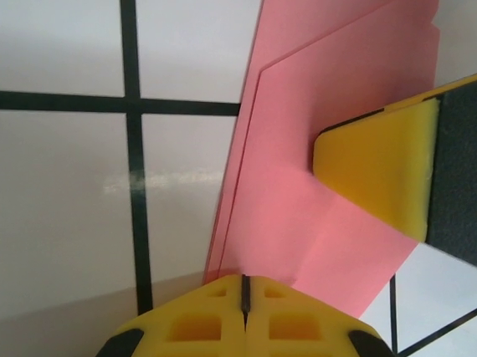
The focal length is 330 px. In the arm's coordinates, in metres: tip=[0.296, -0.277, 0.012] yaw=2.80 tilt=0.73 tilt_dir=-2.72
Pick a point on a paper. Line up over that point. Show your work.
Paper: at (285, 221)
Where the gripper would land: (238, 289)
Error right in the picture: about 0.017 m
Error up in the picture: about 0.019 m
Picture right, in the arm's axes = (cos(yaw), sin(yaw)) = (cos(2.80), sin(2.80)) = (-0.942, 0.335)
Picture up, in the arm's axes = (-sin(yaw), cos(yaw)) = (-0.335, -0.942)
Move = error right * picture right + error up * picture up = 0.017 * (-0.942, 0.335) + 0.019 * (-0.335, -0.942) = (-0.022, -0.012) m
Goal = tip + move = (0.296, -0.277) + (-0.022, -0.012) = (0.274, -0.289) m
Distance to move = sqrt((-0.022)^2 + (-0.012)^2) = 0.025 m
Lined up to begin with (within 0.02 m)? 0.025 >= 0.02, so no
